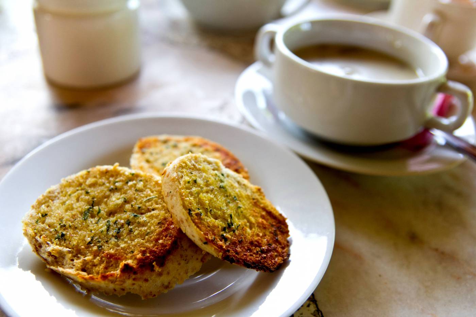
Query: Find the distance between the cup's second handle at (265, 44) and the camera.
Result: 394 mm
Query: Which object has the greater depth, the toasted bread slice at (111, 232) or the cup handle at (460, 103)?
Result: the cup handle
Query: Compute the depth of pixel (14, 106) in camera coordinates.
Result: 401 mm
Query: How far would I have to move to get from the cup's second handle at (265, 44) to the cup handle at (460, 103) in a straight line?
Result: 135 mm
Query: Guess how far pixel (28, 115) is from the lens.
Result: 393 mm
Query: Compute the depth of pixel (159, 144) in camera coordinates.
Result: 342 mm
